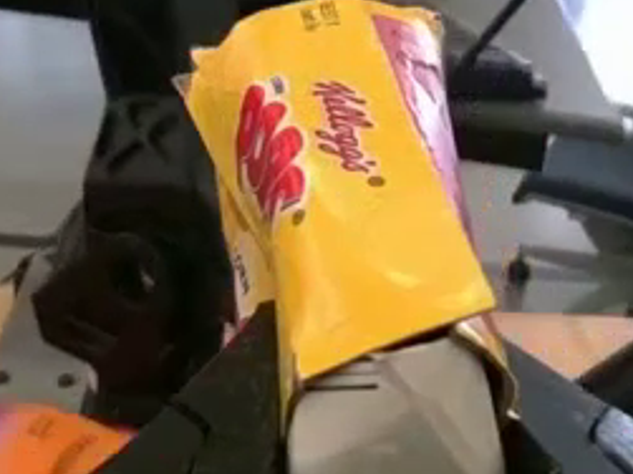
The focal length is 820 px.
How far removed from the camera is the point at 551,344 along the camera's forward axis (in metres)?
0.500

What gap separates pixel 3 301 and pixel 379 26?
16.10 inches

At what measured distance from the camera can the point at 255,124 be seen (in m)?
0.102

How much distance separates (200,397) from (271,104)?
0.040 m

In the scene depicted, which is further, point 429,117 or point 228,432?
point 429,117

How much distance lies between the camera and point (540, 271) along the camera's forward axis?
209.4cm

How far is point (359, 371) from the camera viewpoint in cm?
7.8

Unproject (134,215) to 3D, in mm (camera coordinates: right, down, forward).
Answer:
(-65, -8, 290)

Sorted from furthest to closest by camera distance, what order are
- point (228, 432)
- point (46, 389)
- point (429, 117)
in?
point (46, 389)
point (429, 117)
point (228, 432)

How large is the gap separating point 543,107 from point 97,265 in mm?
488

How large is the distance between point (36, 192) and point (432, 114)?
2.369 m

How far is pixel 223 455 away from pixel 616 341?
0.483 m

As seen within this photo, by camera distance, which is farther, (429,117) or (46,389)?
(46,389)

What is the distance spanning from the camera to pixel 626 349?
13.48 inches

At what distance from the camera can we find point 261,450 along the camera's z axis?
6.9 cm

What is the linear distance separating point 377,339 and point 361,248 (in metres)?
0.011

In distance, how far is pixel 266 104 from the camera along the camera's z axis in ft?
0.337

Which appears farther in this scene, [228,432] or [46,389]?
[46,389]

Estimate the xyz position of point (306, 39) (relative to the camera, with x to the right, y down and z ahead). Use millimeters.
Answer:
(-1, -27, 109)

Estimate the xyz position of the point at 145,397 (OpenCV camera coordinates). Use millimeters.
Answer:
(-67, 62, 321)

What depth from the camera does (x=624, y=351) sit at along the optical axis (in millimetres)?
342

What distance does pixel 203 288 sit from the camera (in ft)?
0.988

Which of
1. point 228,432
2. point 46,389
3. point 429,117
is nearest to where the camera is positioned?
point 228,432
